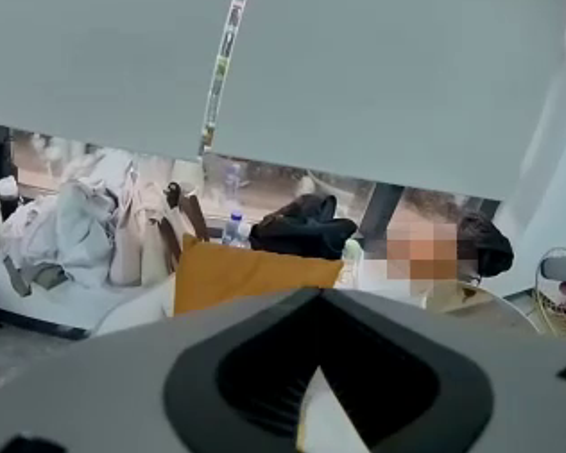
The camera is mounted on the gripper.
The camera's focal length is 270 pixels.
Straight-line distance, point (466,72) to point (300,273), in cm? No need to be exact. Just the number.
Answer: 106
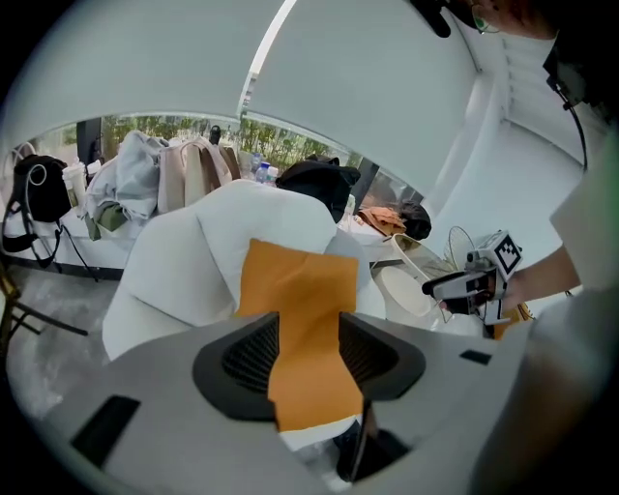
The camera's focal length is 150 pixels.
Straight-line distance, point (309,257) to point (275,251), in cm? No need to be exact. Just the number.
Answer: 10
